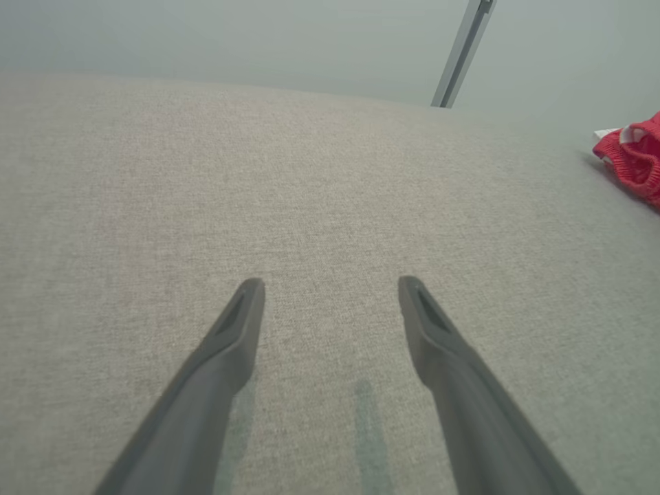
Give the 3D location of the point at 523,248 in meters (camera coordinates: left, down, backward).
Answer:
(-0.125, 0.001, -0.216)

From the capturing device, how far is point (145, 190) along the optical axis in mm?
184

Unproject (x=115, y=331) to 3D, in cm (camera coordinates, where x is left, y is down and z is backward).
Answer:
(8.1, 3.2, -12.8)

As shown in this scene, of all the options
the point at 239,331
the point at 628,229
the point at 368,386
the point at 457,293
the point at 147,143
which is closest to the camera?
the point at 239,331

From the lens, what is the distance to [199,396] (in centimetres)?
6.6

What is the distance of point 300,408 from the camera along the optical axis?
125 millimetres

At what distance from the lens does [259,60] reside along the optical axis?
23.15 inches

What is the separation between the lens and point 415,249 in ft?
0.632

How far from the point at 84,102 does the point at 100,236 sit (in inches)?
6.25

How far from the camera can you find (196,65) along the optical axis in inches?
22.11

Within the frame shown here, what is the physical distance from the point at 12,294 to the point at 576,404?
0.246 m

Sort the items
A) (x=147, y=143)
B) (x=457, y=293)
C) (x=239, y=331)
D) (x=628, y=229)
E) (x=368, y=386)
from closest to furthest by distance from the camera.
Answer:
(x=239, y=331)
(x=368, y=386)
(x=457, y=293)
(x=147, y=143)
(x=628, y=229)

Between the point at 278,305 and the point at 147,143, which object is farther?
the point at 147,143

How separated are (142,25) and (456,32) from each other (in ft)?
1.896

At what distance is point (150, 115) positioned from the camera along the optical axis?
249 mm

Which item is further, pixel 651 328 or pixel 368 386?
pixel 651 328

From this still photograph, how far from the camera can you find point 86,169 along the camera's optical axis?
0.189m

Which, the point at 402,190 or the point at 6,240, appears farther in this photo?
the point at 402,190

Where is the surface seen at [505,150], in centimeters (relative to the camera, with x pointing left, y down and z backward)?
(-17.8, -9.9, -33.8)

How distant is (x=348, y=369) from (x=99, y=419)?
0.087 meters

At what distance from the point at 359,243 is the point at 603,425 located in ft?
0.473

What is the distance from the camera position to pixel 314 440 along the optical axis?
0.393 feet

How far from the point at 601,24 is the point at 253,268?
105.3 cm
